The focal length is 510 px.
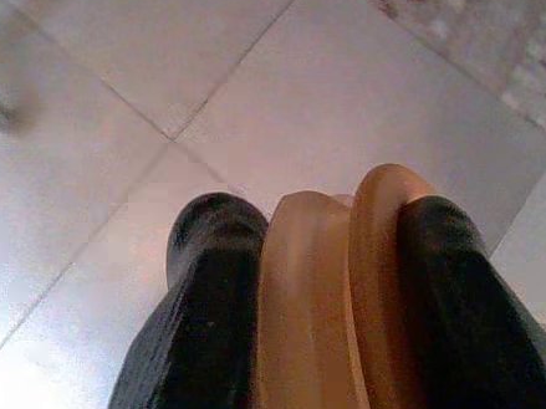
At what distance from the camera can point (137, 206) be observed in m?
0.641

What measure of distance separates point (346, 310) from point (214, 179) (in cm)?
59.8

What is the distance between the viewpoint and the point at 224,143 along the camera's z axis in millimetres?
668

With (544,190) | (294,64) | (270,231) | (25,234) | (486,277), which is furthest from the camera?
(544,190)

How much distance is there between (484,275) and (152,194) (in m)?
0.606

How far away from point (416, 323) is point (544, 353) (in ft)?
0.055

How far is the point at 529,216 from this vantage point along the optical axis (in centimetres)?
77.8

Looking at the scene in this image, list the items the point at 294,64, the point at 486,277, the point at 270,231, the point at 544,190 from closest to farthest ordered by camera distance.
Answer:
the point at 486,277, the point at 270,231, the point at 294,64, the point at 544,190

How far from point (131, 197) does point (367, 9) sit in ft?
1.382

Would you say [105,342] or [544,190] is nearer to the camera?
[105,342]

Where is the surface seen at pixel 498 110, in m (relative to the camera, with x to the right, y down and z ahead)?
(0.358, -0.150, 0.785)

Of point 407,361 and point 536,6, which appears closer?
point 407,361

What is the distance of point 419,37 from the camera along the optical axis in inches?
29.22

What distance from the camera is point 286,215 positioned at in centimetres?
9.7

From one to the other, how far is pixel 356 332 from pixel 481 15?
0.824 m

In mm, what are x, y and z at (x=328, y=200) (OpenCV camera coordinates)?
(12, -1, 105)

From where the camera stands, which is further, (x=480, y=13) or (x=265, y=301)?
(x=480, y=13)

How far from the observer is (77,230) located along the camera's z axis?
2.044ft

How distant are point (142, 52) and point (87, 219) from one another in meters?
0.218

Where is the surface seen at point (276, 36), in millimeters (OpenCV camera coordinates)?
(6, -227, 683)

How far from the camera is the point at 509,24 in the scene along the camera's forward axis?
781 mm

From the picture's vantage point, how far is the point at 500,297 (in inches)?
2.56

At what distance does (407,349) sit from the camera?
0.231ft
